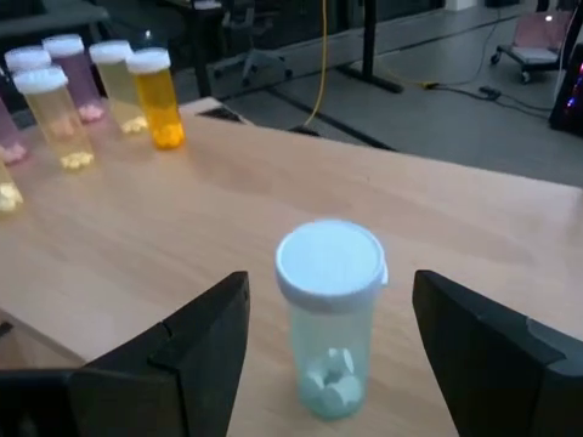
Estimate the distance between the fingertips and the teal medicine bottle. I need it in centimetres. -> 1.6cm
